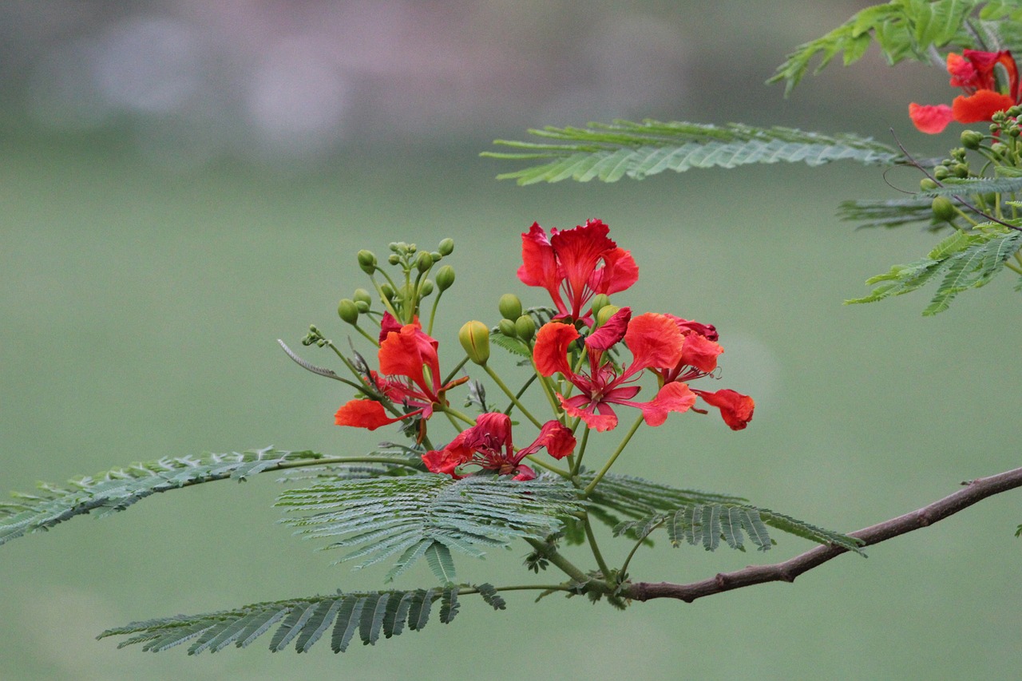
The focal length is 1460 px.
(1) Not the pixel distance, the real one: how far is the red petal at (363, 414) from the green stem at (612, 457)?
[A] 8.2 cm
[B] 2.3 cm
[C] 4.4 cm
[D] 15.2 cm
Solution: D
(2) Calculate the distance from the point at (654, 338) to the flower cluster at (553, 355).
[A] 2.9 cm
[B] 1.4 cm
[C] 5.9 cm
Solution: C
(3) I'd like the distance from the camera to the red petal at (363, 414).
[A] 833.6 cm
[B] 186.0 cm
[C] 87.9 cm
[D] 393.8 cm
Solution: C
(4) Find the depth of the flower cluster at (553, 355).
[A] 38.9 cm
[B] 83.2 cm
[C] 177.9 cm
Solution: B
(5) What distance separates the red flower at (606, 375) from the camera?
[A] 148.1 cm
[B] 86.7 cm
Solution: B
